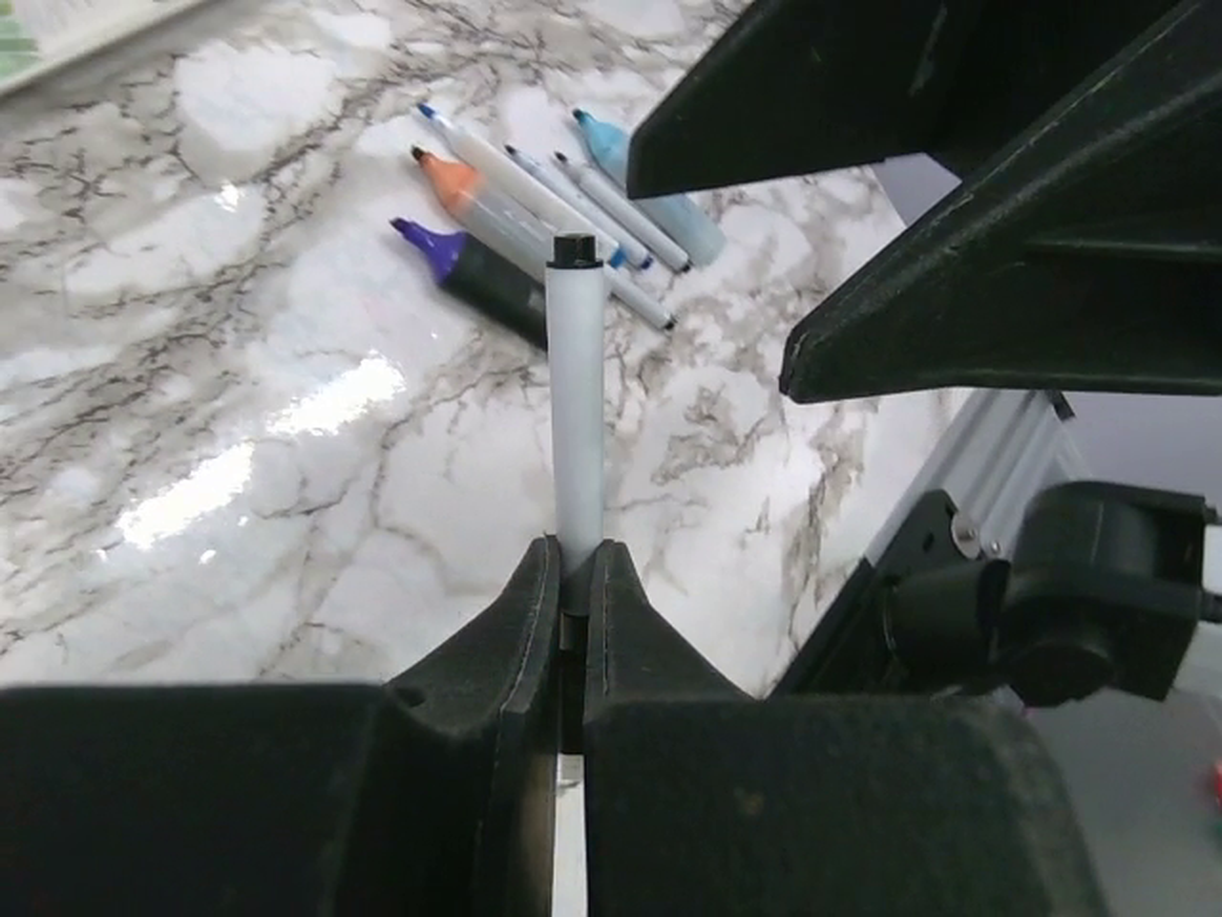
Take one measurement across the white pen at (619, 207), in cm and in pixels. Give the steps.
Actual size ≈ 8.5 cm
Edge pixels: (560, 153), (687, 268)
Apparent size = √((687 − 560)² + (268 − 153)²) = 171 px
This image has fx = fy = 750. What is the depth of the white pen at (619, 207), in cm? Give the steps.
Depth = focal length × actual size ÷ apparent size = 750 × 8.5 ÷ 171 = 37.3 cm
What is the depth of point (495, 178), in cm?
33.1
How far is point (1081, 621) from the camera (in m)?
0.299
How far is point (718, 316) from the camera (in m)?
0.402
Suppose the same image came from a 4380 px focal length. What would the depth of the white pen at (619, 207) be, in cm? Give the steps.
Depth = focal length × actual size ÷ apparent size = 4380 × 8.5 ÷ 171 = 217.7 cm
